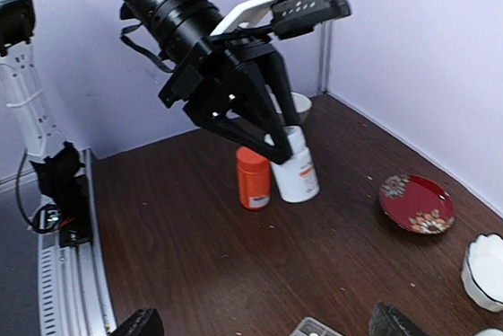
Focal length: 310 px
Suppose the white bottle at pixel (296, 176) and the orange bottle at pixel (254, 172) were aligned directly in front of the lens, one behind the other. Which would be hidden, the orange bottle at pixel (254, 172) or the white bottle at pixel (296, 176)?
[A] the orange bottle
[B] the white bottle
[A]
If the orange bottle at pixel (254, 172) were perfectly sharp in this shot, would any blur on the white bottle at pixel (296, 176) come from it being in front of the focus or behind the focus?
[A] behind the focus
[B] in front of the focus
[B]
